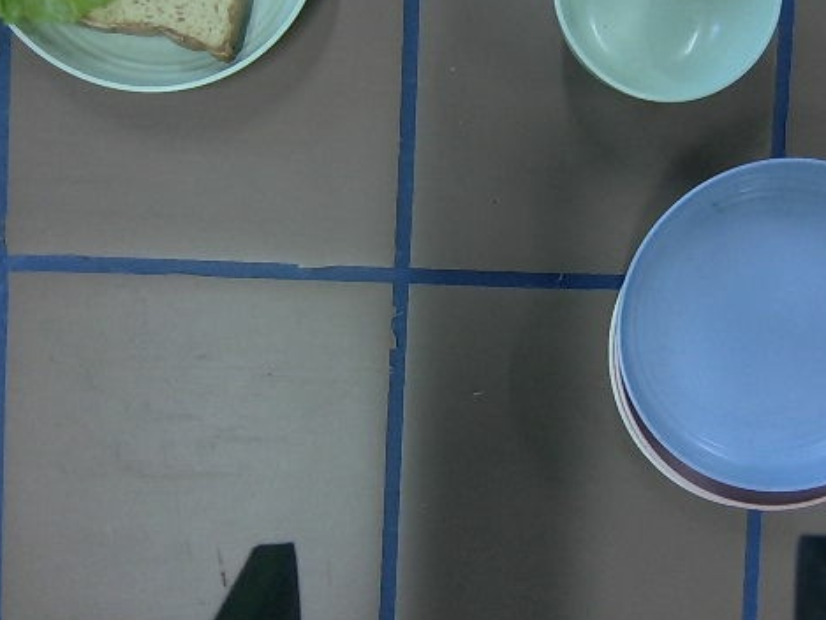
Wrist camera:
Prompt: Along the gripper's forward direction, how far do the fingertips have left to the blue plate at pixel column 788, row 289?
Response: It's 375 mm.

Prompt: Should the end effector go left or right so it's aligned with the blue plate at pixel column 788, row 289?
Response: I'm going with right.

